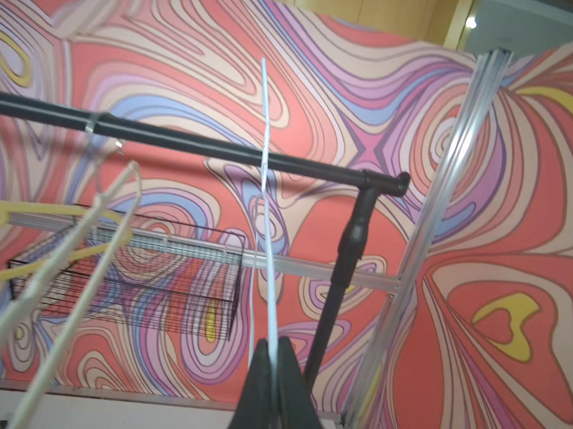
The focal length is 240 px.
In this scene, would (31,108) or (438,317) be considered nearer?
(31,108)

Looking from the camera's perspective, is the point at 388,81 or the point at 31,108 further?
the point at 388,81

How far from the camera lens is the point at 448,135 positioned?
0.561m

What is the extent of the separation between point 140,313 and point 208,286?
0.631 ft

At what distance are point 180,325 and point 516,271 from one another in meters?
0.722

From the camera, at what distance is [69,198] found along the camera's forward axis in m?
0.508

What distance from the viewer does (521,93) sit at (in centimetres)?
46.0

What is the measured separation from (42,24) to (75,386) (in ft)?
2.680

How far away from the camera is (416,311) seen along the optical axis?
60.2cm

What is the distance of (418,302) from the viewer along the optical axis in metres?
0.601

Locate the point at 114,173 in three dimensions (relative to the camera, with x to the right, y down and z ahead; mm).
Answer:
(-382, -85, 510)

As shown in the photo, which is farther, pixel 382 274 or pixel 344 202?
pixel 382 274

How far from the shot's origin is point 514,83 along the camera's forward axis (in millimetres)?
477

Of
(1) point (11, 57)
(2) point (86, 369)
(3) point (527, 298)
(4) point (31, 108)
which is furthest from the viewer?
(2) point (86, 369)

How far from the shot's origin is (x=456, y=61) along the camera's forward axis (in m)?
0.523

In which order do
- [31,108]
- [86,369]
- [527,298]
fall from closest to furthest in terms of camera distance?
1. [31,108]
2. [527,298]
3. [86,369]

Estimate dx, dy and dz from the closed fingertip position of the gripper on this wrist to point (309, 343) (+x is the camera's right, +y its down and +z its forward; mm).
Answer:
(70, 295, 601)

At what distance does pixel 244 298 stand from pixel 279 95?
1.552ft

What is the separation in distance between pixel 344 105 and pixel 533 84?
314 mm

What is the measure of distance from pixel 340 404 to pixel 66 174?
37.29 inches

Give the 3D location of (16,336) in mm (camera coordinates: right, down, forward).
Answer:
(-697, 295, 575)

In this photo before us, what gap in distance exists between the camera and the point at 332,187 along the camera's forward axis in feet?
1.896

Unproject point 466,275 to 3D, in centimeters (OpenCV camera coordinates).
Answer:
(34.9, 11.2, 49.2)

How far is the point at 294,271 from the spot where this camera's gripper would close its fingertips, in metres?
0.491

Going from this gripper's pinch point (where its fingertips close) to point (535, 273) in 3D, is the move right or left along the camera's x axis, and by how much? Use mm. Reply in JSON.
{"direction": "right", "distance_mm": 377}

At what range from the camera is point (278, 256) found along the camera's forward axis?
0.581 m

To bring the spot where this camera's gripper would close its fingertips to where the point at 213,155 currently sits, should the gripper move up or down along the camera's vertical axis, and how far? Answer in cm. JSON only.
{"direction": "up", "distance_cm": 10.7}
